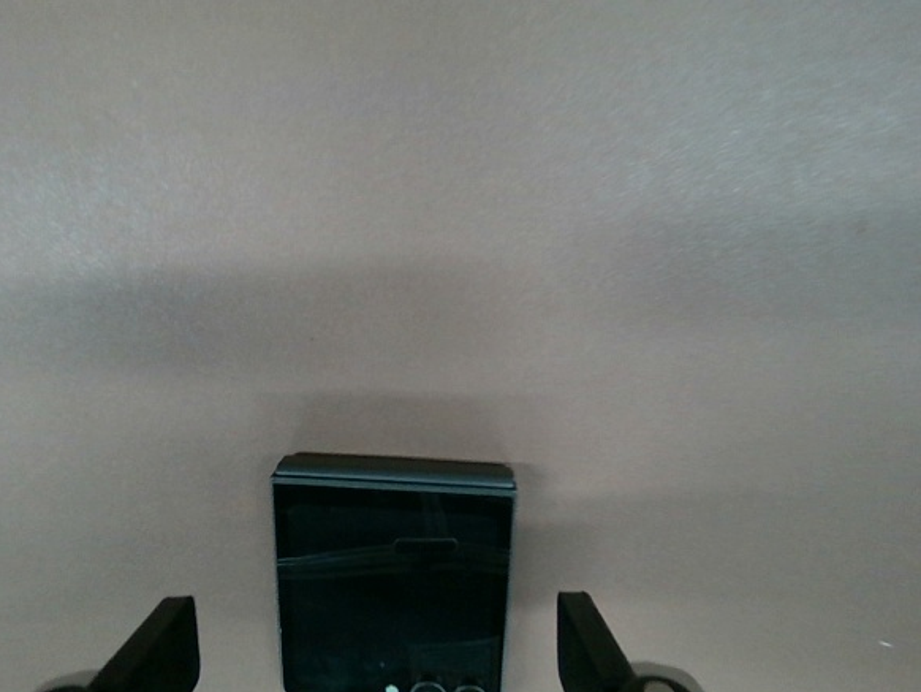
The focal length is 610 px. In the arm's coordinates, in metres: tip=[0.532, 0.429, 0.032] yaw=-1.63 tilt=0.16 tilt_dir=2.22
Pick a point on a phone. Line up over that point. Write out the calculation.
Phone: pixel (391, 588)
Where the gripper would land: (387, 574)
Offset right in the image ~ 0.001 m
Offset up in the image ~ -0.005 m
Image right, in the arm's axes = (cos(yaw), sin(yaw)) = (cos(-1.63), sin(-1.63)) = (-0.059, -0.998)
Image up, in the arm's axes = (-sin(yaw), cos(yaw)) = (0.998, -0.059)
Move = offset right * image right + offset up * image up = 0.001 * (-0.059, -0.998) + (-0.005) * (0.998, -0.059) = (-0.005, -0.001) m
Goal = tip + move = (0.532, 0.429) + (-0.005, -0.001) = (0.527, 0.428) m
Length of the move = sqrt((-0.005)**2 + (-0.001)**2) = 0.005 m
Lined up already (within 0.02 m)? 0.005 < 0.02, so yes
